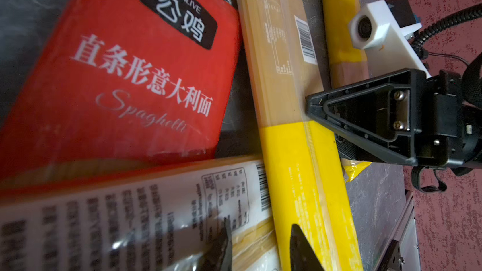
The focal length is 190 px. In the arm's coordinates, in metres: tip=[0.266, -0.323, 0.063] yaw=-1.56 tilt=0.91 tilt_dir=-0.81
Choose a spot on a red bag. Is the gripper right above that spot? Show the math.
Red bag: pixel (124, 95)
Going straight down, the gripper lands at: (240, 228)
Gap right in the image ≈ -0.053 m
Gap up in the image ≈ 0.063 m
Image right, in the arm's axes = (cos(yaw), sin(yaw)) = (cos(-1.56), sin(-1.56)) = (0.011, -1.000)
Image up, in the arm's axes = (-sin(yaw), cos(yaw)) = (1.000, 0.011)
Move = gap right × image right + gap up × image up = -0.053 × (0.011, -1.000) + 0.063 × (1.000, 0.011) = (0.062, 0.054) m
Target = tip + move = (0.266, -0.323) + (0.062, 0.054) = (0.328, -0.269) m
Length of the move = √(0.062² + 0.054²) = 0.082 m
Lined up (within 0.02 m)? 0.082 ≥ 0.02, so no
